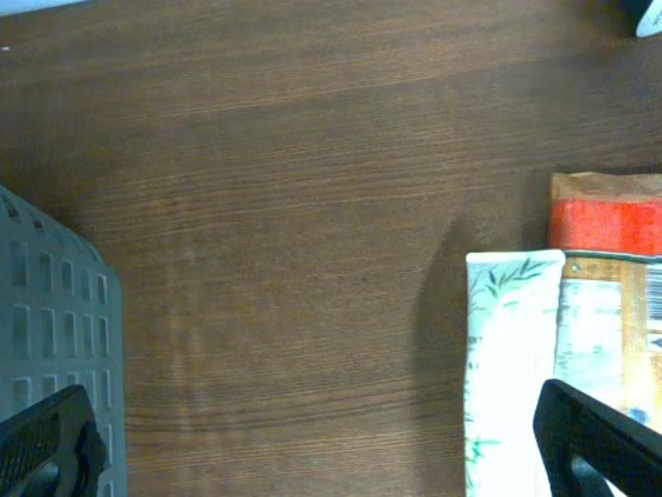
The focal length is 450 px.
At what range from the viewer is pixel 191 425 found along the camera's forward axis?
0.345 m

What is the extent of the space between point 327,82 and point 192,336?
0.820 feet

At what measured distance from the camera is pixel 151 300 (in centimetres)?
37.1

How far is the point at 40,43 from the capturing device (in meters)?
0.440

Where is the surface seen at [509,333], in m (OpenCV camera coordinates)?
(0.120, 0.057, 0.304)

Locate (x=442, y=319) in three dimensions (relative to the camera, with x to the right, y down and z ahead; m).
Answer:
(0.085, 0.055, 0.348)

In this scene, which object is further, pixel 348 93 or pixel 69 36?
pixel 69 36

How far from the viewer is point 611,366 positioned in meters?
0.297

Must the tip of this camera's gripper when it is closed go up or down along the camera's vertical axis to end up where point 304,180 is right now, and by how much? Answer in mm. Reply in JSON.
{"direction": "up", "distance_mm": 92}

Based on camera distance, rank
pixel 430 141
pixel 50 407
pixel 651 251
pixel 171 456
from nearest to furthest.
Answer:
1. pixel 50 407
2. pixel 651 251
3. pixel 171 456
4. pixel 430 141

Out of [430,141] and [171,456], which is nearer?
[171,456]

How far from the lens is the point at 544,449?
9.2 cm

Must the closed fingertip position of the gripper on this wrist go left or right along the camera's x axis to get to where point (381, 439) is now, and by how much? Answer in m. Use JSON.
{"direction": "right", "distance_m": 0.041}

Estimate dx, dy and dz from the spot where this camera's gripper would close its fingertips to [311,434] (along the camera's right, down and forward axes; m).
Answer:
(-0.012, 0.106, 0.242)

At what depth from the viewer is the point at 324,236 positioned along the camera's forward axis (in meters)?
0.371

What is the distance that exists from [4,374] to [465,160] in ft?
1.124

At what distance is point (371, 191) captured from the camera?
0.376 meters

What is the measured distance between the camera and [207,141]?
1.310 ft

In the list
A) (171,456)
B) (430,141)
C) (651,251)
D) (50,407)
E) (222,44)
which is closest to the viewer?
(50,407)

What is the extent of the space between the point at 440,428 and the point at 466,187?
0.622 ft

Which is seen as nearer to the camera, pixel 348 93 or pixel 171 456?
pixel 171 456

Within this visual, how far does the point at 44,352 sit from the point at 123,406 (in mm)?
129

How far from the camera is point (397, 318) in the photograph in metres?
0.351

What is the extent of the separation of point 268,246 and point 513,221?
0.654 ft

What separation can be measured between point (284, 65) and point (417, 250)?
208 mm

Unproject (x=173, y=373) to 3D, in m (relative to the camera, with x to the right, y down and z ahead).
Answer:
(-0.127, 0.100, 0.355)

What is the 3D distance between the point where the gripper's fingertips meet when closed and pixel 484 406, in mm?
235
